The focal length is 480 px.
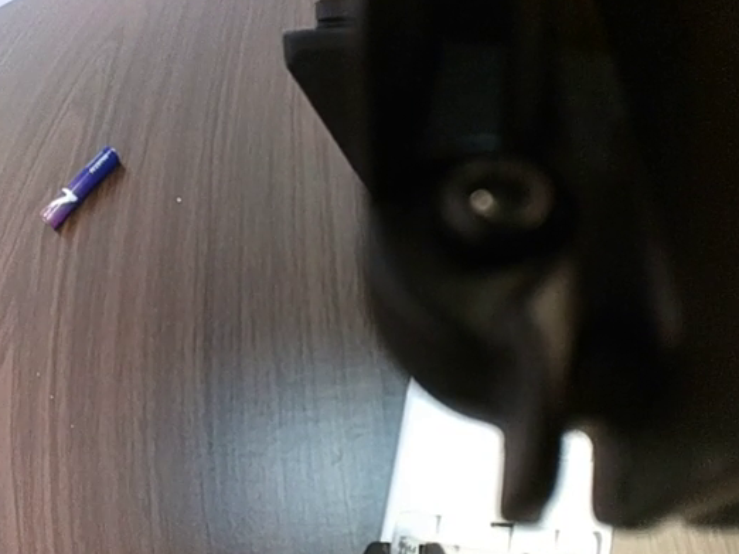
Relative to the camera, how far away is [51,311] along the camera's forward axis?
0.157 metres

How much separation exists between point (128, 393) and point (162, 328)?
24mm

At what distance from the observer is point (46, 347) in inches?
5.86

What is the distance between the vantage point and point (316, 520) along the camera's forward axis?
4.45 inches

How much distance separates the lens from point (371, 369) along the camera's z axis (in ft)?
0.438

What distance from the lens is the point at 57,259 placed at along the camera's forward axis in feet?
0.555

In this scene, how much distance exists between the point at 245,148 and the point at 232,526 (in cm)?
14.0

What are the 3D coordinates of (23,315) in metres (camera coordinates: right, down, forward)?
(-0.140, 0.012, 0.157)

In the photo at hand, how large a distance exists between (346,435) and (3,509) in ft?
0.417

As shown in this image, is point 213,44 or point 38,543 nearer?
point 38,543

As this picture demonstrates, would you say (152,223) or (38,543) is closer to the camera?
(38,543)

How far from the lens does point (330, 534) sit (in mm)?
111

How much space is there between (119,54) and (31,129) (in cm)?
7.1

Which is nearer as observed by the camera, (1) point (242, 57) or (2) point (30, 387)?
(2) point (30, 387)

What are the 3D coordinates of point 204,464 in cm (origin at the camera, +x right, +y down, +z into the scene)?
(-4.8, 5.2, 12.3)

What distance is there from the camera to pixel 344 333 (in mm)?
140

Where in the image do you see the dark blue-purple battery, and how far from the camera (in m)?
(81, 187), 0.180 m

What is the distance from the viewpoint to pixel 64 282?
0.163 meters
